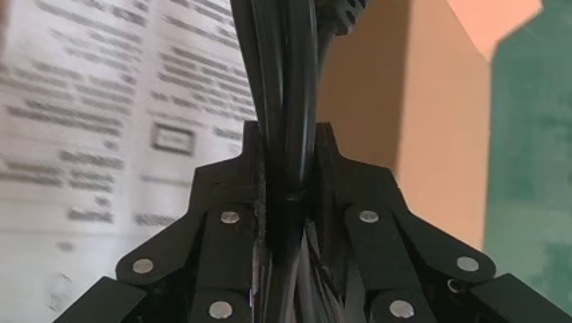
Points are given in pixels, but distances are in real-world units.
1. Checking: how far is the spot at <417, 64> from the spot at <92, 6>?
14.5 centimetres.
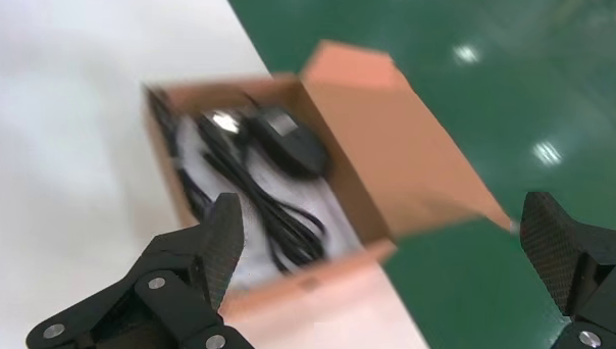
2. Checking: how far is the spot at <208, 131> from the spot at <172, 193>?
8.1 centimetres.
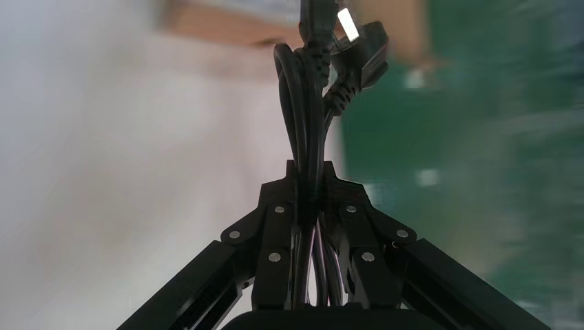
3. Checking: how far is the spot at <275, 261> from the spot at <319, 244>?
4.9 centimetres.
